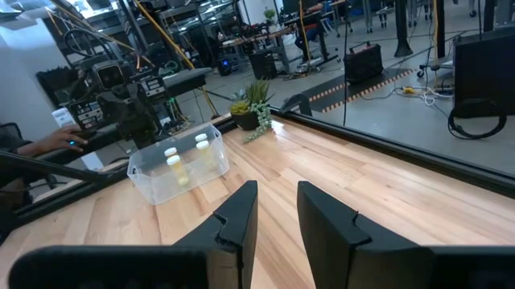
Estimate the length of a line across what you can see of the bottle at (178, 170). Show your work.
Actual size ≈ 6.5 cm
Endpoints: (171, 156), (185, 184)
Size in pixels = √((185 − 171)² + (184 − 156)²) = 31 px
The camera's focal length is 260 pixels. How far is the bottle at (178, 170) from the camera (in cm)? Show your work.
Depth = focal length × actual size ÷ size in pixels = 260 × 6.5 ÷ 31 = 54.5 cm
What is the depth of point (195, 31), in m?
4.277
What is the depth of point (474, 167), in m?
0.333
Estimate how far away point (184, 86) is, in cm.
116.8
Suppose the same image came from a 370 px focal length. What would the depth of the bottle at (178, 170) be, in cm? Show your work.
Depth = focal length × actual size ÷ size in pixels = 370 × 6.5 ÷ 31 = 77.6 cm
